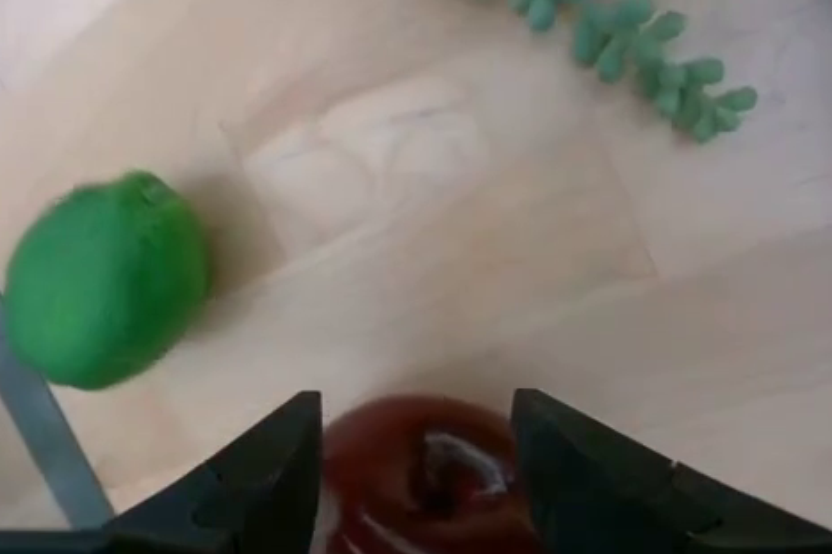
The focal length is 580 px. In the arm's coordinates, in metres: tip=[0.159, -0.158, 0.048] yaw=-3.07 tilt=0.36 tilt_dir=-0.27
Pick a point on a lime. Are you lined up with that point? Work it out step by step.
Lime: at (106, 278)
Spot straight below the gripper: (465, 333)
Gap right in the image ~ -0.083 m
Gap up in the image ~ 0.018 m
Image right, in the arm's axes = (cos(yaw), sin(yaw)) = (cos(-3.07), sin(-3.07)) = (-0.997, -0.072)
Image up, in the arm's axes = (-sin(yaw), cos(yaw)) = (0.072, -0.997)
Move = gap right * image right + gap up * image up = -0.083 * (-0.997, -0.072) + 0.018 * (0.072, -0.997) = (0.084, -0.012) m
Target = tip + move = (0.159, -0.158) + (0.084, -0.012) = (0.243, -0.170) m
Distance to move = sqrt(0.084**2 + (-0.012)**2) = 0.085 m
Lined up (within 0.02 m)? 0.085 >= 0.02, so no
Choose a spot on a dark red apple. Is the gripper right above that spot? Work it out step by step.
Dark red apple: at (433, 508)
Spot straight below the gripper: (465, 333)
Gap right in the image ~ 0.004 m
Gap up in the image ~ -0.020 m
Image right, in the arm's axes = (cos(yaw), sin(yaw)) = (cos(-3.07), sin(-3.07)) = (-0.997, -0.072)
Image up, in the arm's axes = (-sin(yaw), cos(yaw)) = (0.072, -0.997)
Move = gap right * image right + gap up * image up = 0.004 * (-0.997, -0.072) + (-0.020) * (0.072, -0.997) = (-0.005, 0.020) m
Target = tip + move = (0.159, -0.158) + (-0.005, 0.020) = (0.154, -0.138) m
Distance to move = sqrt((-0.005)**2 + 0.020**2) = 0.021 m
Lined up (within 0.02 m)? 0.021 >= 0.02, so no
